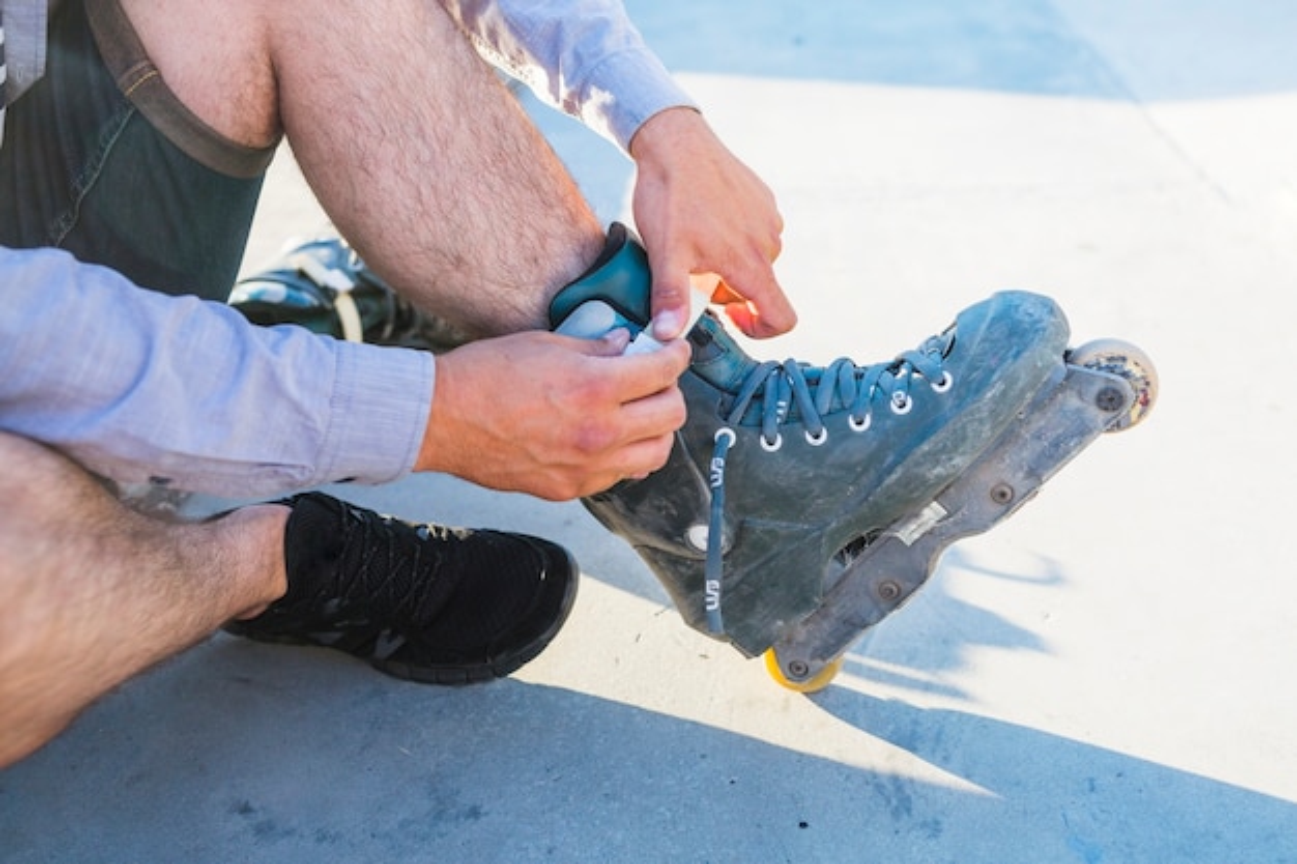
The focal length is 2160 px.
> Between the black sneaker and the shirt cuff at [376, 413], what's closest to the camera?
The shirt cuff.
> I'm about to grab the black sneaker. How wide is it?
9 cm.
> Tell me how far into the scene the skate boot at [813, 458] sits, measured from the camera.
127 cm.
